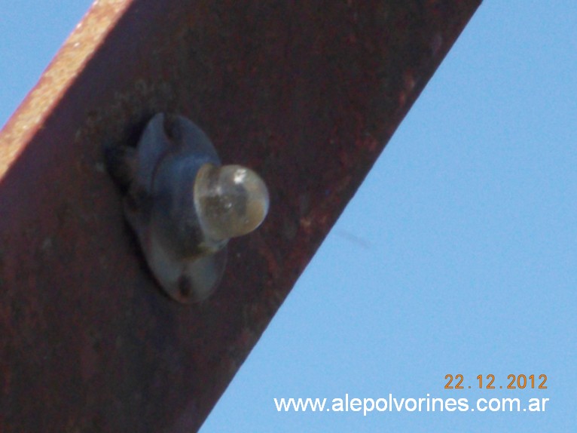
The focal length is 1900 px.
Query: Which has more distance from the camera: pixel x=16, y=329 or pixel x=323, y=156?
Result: Pixel x=323, y=156
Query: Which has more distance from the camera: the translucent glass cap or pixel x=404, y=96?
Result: Pixel x=404, y=96
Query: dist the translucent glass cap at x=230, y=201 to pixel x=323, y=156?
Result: 171 mm
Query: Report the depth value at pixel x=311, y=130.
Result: 1168 mm
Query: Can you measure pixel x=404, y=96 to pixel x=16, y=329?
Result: 375 mm
